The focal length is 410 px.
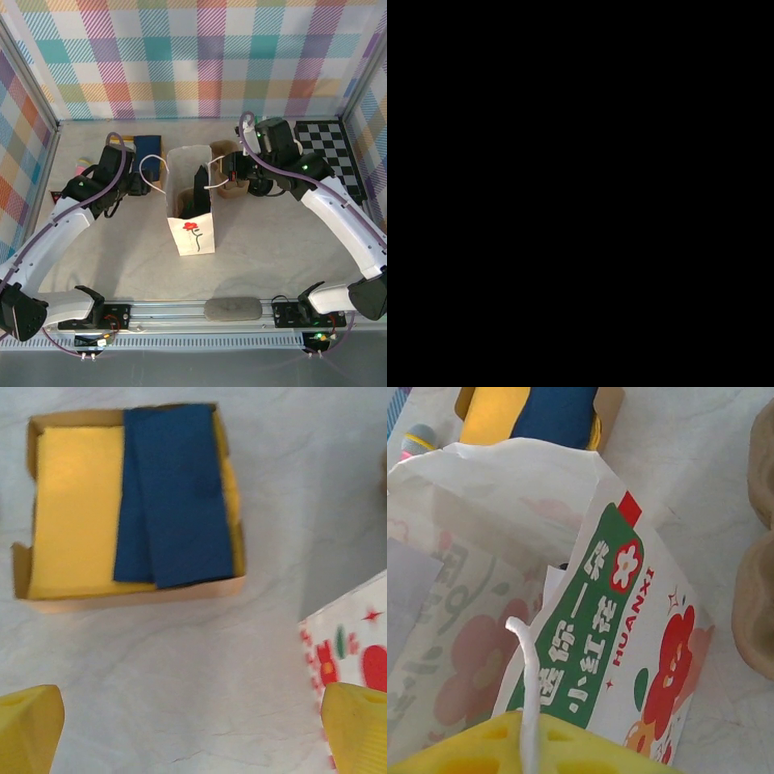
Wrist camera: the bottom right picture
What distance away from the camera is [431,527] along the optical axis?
0.213 meters

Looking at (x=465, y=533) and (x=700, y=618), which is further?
(x=700, y=618)

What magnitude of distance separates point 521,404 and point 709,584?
314mm

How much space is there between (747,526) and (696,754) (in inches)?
7.95

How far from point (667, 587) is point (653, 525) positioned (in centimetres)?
21.4

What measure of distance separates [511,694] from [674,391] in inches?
17.06

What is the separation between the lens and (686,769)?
1.136 feet

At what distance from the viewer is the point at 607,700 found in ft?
0.589

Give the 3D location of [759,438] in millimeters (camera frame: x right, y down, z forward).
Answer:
(130, -105, 320)

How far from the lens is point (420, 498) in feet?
0.663

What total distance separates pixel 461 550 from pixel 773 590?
218 millimetres

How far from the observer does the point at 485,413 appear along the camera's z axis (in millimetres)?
523

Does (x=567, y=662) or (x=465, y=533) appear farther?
(x=465, y=533)

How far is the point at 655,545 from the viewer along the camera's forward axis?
193 mm

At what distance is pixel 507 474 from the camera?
0.183 meters

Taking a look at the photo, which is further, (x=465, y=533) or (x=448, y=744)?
(x=465, y=533)

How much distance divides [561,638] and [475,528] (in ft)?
0.403

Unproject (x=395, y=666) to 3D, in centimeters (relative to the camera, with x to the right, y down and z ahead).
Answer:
(-10.1, 4.7, 21.0)

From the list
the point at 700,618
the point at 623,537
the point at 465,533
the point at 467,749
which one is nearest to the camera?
the point at 467,749

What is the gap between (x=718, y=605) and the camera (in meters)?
0.376

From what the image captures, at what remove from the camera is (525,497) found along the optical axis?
20.1 cm

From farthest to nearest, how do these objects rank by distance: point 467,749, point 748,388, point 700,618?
point 748,388 > point 700,618 > point 467,749

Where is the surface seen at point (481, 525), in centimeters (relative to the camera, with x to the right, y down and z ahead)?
(-5.9, -3.2, 23.5)
